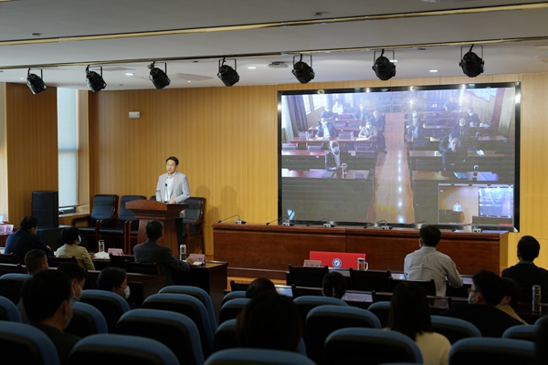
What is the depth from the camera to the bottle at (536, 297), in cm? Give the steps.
Edges: (536, 284), (536, 313)
Real span parallel to the image plane ≈ 22.7 cm
Span in pixels = 313 - 284 = 29 px
Focal length ≈ 870 px
Depth = focal length · real span / span in pixels = 870 · 22.7 / 29 = 681.0 cm
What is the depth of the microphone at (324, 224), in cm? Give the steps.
Edges: (308, 221), (335, 223)
Real span parallel to the image plane ≈ 37.3 cm
Span in pixels = √((335 - 308)² + (223 - 221)²) = 27 px
Depth = focal length · real span / span in pixels = 870 · 37.3 / 27 = 1201.9 cm
